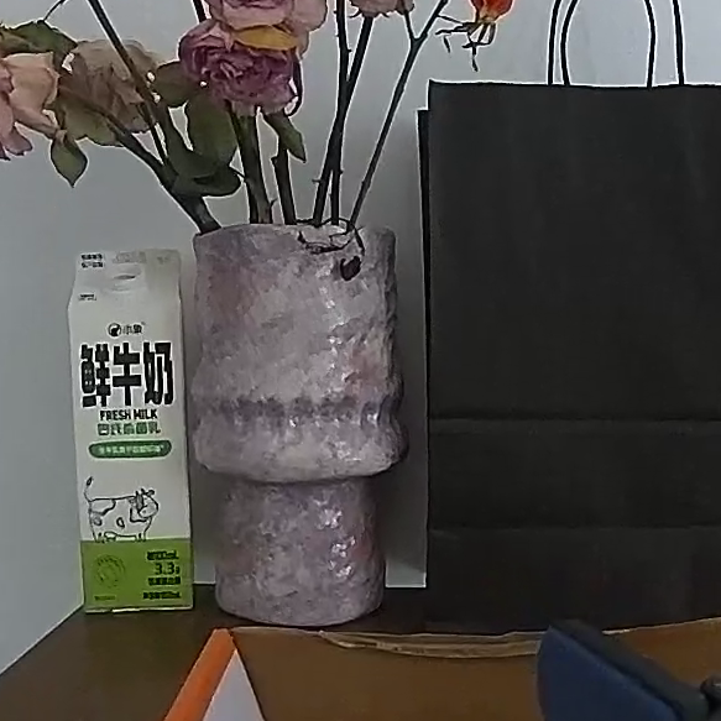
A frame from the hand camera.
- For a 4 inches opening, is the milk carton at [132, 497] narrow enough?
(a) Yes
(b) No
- a
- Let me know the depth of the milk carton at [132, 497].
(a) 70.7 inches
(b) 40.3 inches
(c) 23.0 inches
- c
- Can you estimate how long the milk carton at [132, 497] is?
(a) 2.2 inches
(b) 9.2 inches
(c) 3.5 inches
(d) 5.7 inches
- b
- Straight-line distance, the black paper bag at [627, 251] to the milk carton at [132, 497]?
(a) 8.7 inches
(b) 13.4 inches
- b
